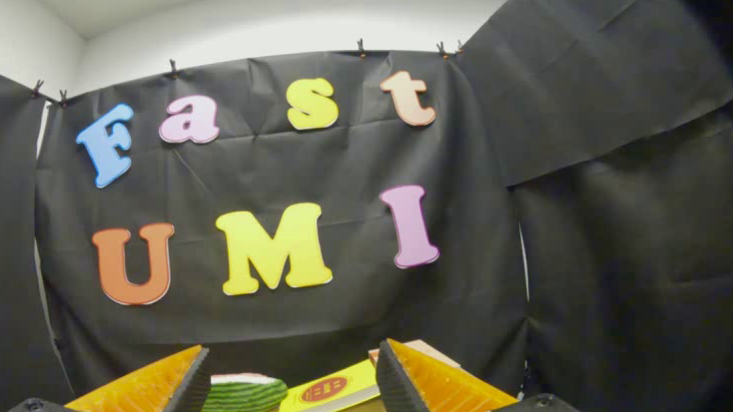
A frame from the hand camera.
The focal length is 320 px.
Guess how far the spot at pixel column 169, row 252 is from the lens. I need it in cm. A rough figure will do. 85 cm
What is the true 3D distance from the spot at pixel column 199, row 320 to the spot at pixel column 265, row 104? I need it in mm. 868 mm
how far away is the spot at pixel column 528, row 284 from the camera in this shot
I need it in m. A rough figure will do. 1.00 m
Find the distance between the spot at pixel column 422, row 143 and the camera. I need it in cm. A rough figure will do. 111 cm
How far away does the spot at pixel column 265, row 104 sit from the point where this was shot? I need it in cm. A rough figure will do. 105 cm
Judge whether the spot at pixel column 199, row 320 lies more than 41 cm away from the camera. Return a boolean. True
